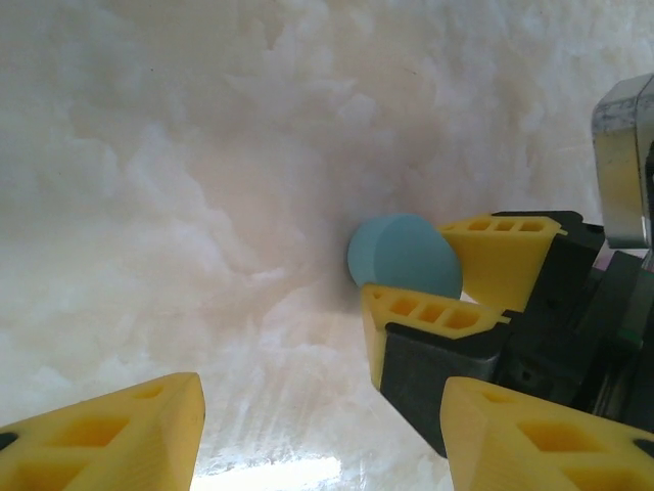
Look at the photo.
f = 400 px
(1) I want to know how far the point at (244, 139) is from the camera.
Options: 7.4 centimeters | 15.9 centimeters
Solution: 15.9 centimeters
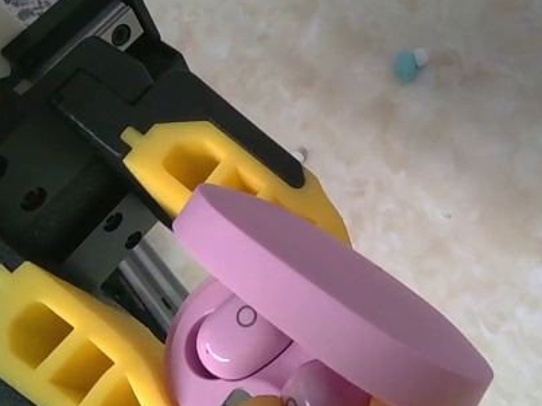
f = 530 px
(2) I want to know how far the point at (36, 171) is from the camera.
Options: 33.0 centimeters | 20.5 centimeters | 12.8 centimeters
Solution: 12.8 centimeters
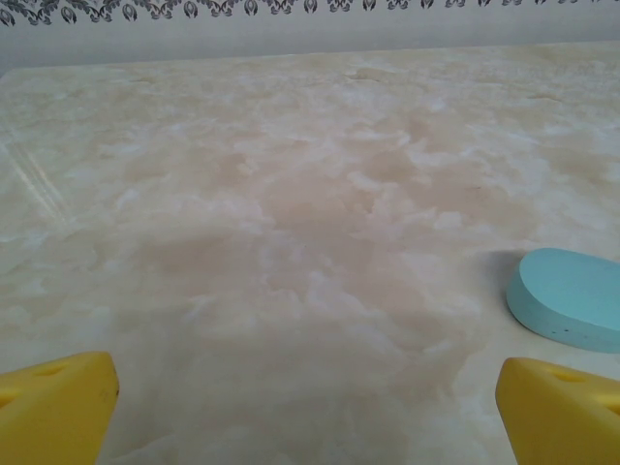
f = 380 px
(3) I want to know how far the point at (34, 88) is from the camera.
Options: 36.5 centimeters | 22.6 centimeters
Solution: 36.5 centimeters
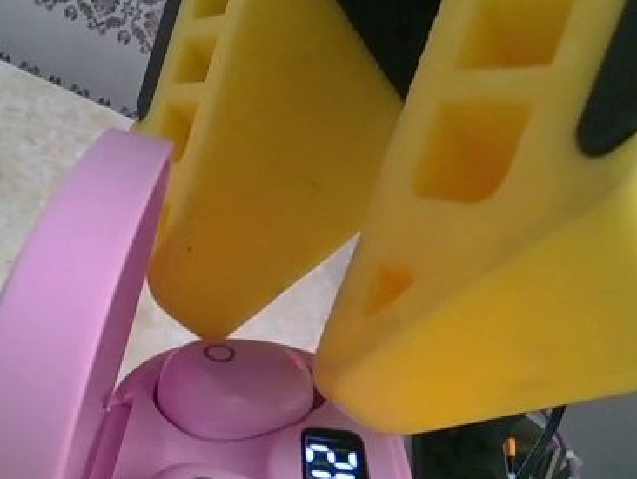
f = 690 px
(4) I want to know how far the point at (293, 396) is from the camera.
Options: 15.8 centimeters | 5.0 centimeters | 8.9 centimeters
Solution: 8.9 centimeters
